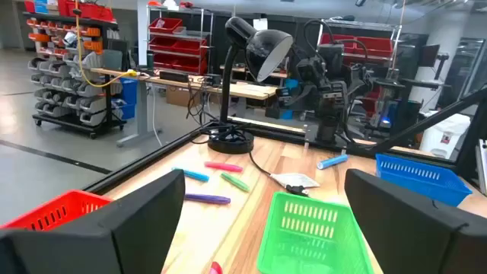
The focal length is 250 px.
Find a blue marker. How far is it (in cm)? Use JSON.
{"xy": [327, 163], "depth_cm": 61.5}
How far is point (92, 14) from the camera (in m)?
2.421
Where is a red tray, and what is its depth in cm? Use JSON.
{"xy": [171, 22], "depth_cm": 489.4}
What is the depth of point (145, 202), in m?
0.073
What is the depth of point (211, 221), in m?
0.378
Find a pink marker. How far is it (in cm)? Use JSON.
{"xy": [230, 167], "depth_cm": 54.5}
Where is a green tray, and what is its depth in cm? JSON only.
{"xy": [312, 243], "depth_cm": 35.3}
